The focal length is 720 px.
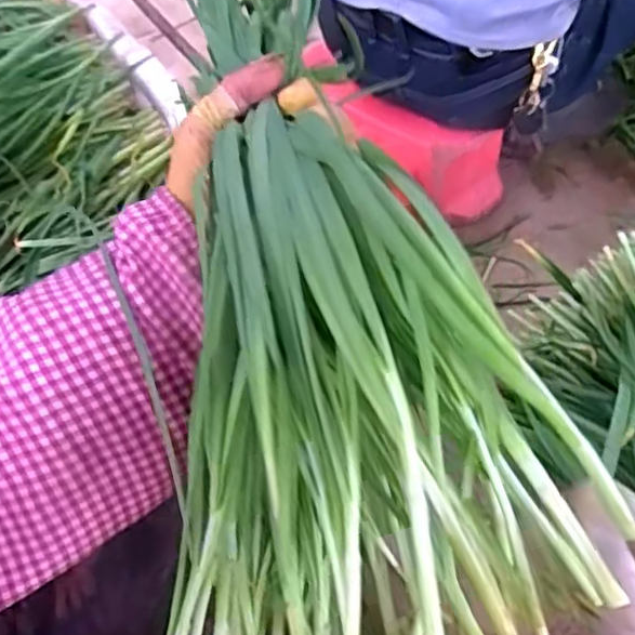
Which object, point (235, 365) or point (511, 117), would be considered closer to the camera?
point (235, 365)

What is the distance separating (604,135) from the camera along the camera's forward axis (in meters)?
1.109

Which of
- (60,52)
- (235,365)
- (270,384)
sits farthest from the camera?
(60,52)

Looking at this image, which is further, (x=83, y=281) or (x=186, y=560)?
(x=83, y=281)

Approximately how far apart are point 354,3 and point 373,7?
0.025 meters

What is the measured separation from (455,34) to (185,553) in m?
0.701

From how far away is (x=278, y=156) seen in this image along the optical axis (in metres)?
0.316

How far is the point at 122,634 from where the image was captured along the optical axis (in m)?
0.382

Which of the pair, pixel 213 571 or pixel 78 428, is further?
pixel 78 428

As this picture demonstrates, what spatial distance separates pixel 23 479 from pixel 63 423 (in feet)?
0.102

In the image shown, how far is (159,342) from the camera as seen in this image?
33.1 cm

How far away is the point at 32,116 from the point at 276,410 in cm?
44.2

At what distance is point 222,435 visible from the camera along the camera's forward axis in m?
0.277

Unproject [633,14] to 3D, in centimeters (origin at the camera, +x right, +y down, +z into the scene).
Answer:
(35.6, -34.0, 80.9)

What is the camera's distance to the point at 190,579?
0.254m

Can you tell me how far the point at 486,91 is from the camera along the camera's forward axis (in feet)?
2.768

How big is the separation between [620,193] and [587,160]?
7.7 centimetres

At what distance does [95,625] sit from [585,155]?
0.977 metres

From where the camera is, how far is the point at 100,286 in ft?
1.095

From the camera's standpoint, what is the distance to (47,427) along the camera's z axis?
31.5 cm

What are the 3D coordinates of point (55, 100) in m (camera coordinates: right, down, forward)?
(-0.210, -0.174, 0.591)

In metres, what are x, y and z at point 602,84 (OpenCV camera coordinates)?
(0.446, -0.363, 1.121)

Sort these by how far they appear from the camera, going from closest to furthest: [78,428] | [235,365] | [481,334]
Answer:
1. [481,334]
2. [235,365]
3. [78,428]
